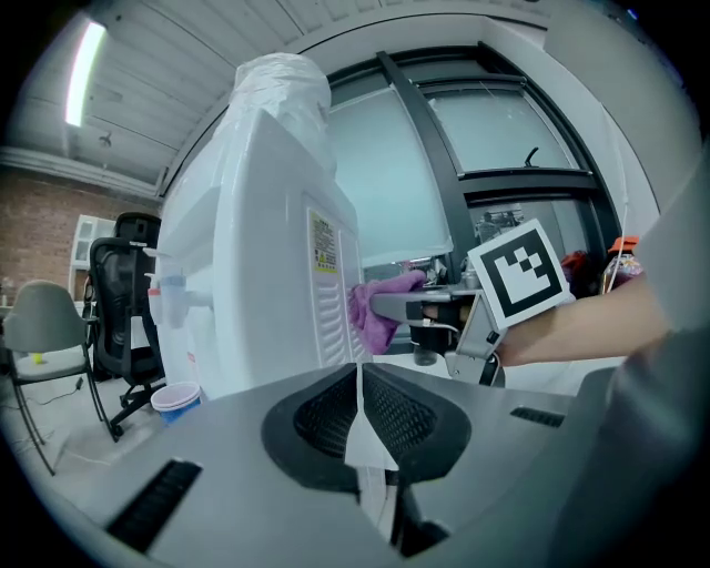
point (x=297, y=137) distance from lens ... 9.1 in
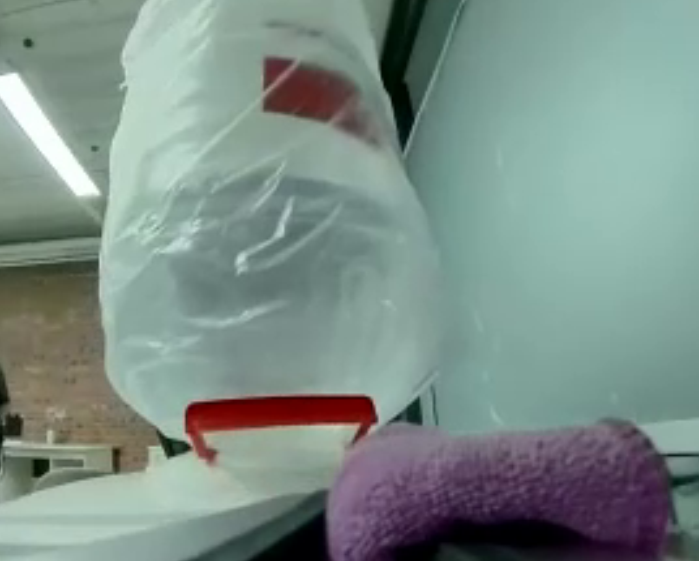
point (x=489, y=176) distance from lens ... 39.8 in
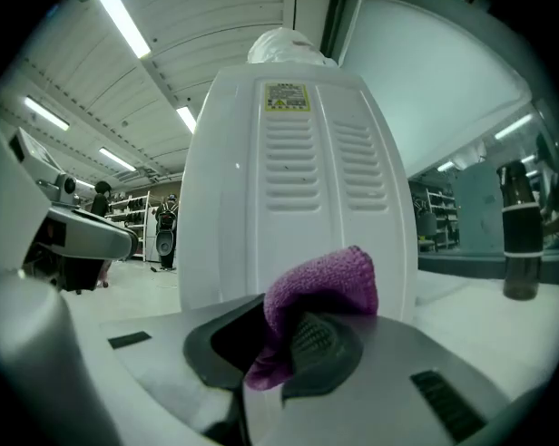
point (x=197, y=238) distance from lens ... 4.6 in
